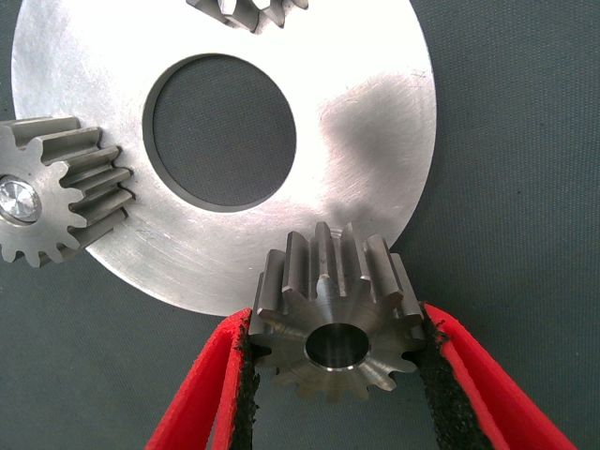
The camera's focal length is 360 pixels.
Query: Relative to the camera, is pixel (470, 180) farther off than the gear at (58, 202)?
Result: yes
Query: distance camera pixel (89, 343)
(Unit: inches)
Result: around 6.3 in
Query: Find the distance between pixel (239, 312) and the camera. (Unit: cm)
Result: around 9.1 cm
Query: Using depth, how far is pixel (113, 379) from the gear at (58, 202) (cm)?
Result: around 10.6 cm
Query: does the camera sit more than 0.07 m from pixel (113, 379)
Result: yes
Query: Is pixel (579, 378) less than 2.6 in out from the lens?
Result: no
